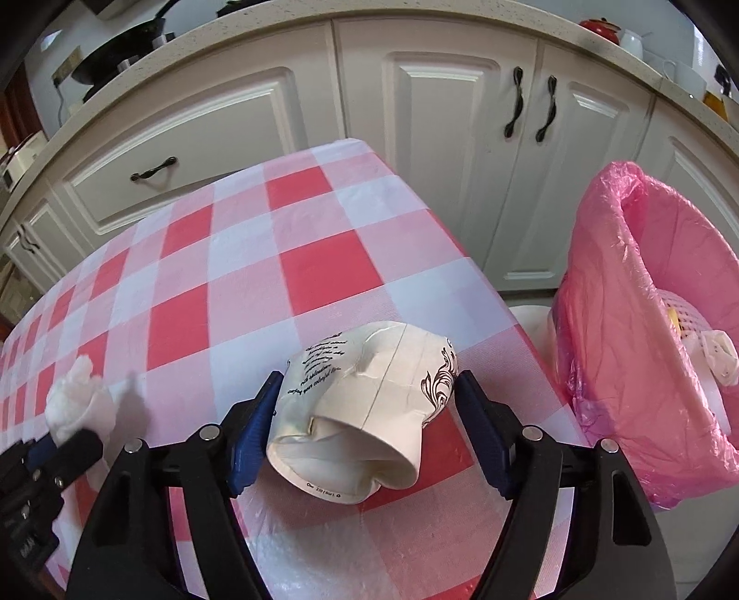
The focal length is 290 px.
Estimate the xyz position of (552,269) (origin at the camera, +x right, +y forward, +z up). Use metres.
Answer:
(0.504, 0.674, 0.099)

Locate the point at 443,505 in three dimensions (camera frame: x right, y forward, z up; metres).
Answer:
(0.032, 0.102, -0.090)

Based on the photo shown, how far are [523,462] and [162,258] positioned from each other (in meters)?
0.286

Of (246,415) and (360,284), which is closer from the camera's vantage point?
(246,415)

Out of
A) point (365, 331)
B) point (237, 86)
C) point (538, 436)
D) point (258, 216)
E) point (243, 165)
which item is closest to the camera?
point (538, 436)

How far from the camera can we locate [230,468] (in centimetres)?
6.3

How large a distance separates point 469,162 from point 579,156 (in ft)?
0.781

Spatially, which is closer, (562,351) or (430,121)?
(562,351)

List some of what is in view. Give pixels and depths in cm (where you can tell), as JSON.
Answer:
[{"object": "bin", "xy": [647, 258]}, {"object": "tablecloth", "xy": [277, 240], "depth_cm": 20.0}, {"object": "crushed paper cup", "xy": [365, 406], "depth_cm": 7.6}]

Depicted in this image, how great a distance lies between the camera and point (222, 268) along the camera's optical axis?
0.619ft

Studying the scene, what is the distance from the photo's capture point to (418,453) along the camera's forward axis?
76 millimetres

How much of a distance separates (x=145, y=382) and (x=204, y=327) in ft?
0.199

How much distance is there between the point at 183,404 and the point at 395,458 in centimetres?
13.1

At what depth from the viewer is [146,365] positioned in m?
0.147

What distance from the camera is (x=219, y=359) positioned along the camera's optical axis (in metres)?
0.148

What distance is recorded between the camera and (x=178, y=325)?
163 mm

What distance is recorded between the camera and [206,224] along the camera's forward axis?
223 mm

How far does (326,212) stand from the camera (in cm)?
21.4
